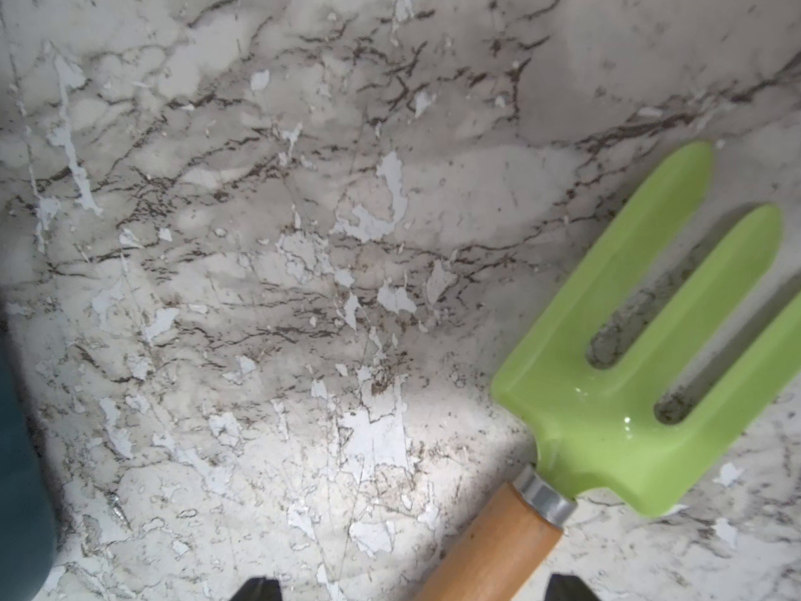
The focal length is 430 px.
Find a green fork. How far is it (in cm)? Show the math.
Position in the image: (607, 443)
Endpoints: (495, 377), (654, 516)
Size in the image = sqrt((654 - 495)**2 + (516 - 377)**2) = 211 px
Actual size ~ 6.7 cm
Depth = focal length * actual size / size in the image = 430 * 6.7 / 211 = 13.7 cm
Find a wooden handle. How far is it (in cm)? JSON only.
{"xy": [509, 538], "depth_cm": 13.0}
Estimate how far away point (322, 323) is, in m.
0.143
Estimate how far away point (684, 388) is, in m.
0.135
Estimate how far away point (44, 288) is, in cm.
15.1
